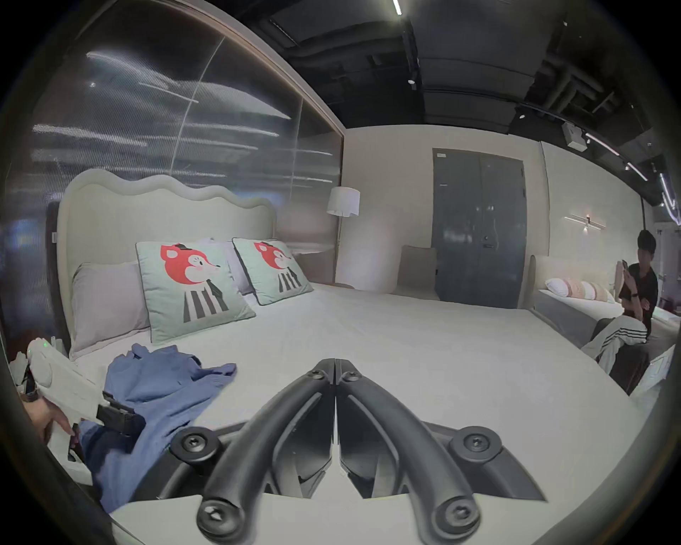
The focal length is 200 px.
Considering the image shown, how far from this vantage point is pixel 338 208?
2196 millimetres

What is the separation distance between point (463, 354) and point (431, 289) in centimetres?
141.5

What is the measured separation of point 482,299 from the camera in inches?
93.69

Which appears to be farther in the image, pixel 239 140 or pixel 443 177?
pixel 443 177

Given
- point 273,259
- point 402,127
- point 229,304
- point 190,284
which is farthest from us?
point 402,127

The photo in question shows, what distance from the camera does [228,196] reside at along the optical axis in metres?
1.166

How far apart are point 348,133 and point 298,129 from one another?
4.416 ft

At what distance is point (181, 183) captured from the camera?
0.836 m

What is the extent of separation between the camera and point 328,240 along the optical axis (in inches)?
110.69

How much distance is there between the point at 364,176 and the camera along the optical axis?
9.172 feet

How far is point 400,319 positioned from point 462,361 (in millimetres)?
367

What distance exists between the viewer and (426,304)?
1.084 metres

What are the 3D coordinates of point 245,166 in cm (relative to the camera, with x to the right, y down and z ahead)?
(-72.5, -81.2, 129.0)

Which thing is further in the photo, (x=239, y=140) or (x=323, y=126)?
(x=323, y=126)

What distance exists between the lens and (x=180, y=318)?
1.644 feet

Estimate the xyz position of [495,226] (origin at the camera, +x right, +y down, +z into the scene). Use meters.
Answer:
(2.136, -0.652, 2.194)

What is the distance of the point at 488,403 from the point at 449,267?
2.526 m

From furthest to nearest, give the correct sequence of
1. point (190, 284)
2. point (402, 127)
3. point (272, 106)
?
point (402, 127) > point (272, 106) > point (190, 284)

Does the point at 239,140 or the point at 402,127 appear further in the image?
the point at 402,127

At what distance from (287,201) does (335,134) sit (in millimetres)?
1676

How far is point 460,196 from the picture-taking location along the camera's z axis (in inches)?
91.99

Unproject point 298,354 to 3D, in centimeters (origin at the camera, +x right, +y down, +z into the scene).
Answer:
(-11.7, 22.6, 52.9)

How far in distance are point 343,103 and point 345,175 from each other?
4.961 ft
